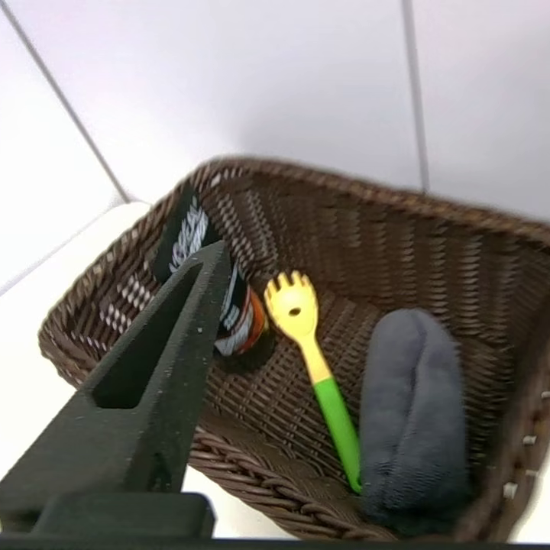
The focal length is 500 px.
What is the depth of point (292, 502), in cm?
21.7
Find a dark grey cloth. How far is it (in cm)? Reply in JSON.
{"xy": [412, 411], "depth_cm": 26.2}
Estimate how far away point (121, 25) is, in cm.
36.2
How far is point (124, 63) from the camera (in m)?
0.39
